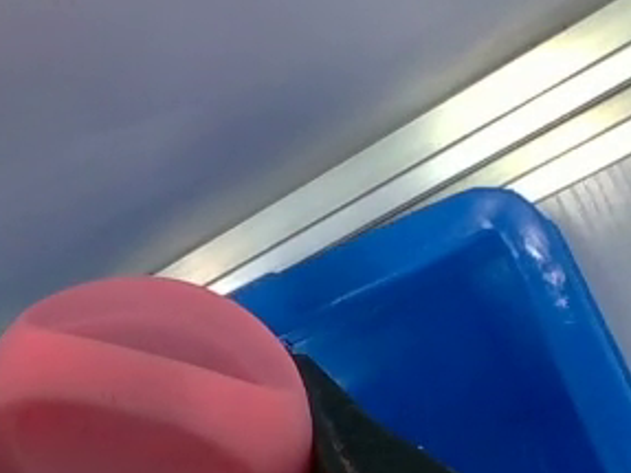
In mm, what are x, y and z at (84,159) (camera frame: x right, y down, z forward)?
(-54, -18, 198)

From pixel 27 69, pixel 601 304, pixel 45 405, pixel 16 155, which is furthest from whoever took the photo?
pixel 601 304

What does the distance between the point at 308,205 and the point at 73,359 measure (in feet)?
0.59

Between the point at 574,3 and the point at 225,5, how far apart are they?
0.12m

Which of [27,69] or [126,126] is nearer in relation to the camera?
[27,69]

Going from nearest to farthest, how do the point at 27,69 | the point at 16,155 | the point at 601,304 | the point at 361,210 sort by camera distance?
the point at 27,69 < the point at 16,155 < the point at 601,304 < the point at 361,210

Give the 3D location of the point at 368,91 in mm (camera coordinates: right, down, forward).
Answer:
(13, -38, 236)

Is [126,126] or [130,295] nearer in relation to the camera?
[130,295]

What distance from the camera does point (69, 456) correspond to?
9.8 cm

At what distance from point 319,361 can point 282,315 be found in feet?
0.27

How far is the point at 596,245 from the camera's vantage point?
0.823 ft

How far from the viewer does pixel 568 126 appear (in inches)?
10.08

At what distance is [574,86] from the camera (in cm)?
25.5

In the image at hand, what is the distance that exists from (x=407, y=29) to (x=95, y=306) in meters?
0.13

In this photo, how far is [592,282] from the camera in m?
0.25

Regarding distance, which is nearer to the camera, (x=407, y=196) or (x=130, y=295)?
(x=130, y=295)

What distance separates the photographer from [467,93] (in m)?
0.26

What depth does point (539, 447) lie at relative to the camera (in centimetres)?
24.9

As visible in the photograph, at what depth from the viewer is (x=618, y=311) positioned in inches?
9.80

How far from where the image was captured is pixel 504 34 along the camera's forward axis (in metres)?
0.24

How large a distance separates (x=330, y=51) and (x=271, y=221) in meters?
0.09

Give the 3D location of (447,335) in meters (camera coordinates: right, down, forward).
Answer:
(0.037, 0.029, 0.259)

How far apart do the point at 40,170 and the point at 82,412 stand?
10.7cm
